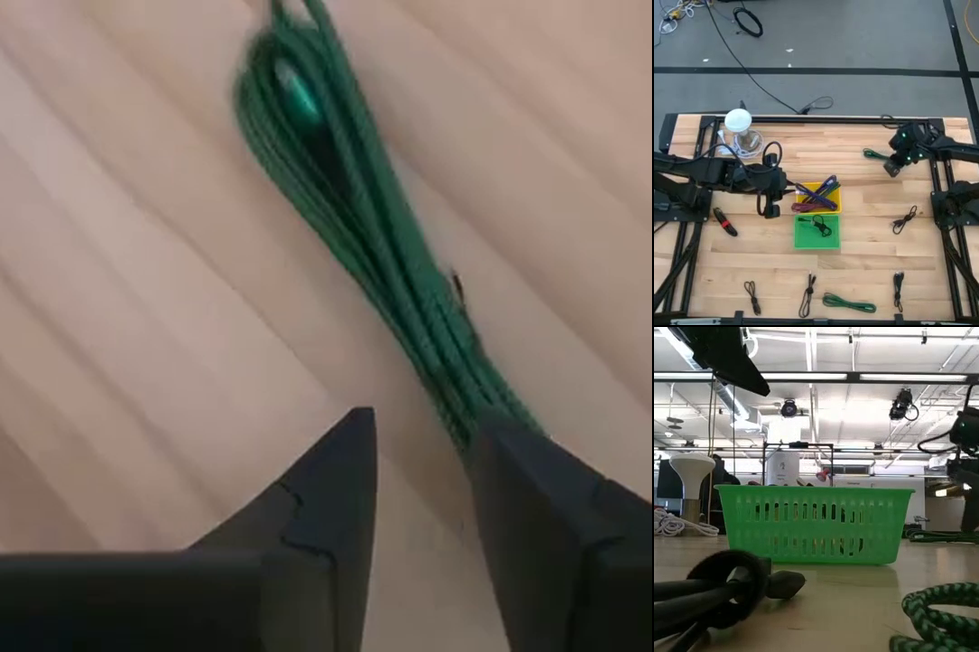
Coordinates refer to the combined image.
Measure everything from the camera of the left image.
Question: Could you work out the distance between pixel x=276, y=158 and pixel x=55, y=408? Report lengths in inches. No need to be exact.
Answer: 3 inches

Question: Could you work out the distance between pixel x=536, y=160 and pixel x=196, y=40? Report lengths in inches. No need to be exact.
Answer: 4 inches

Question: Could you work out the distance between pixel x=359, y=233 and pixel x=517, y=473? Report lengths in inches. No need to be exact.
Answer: 3 inches

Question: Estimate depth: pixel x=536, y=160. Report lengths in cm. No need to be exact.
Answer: 14 centimeters

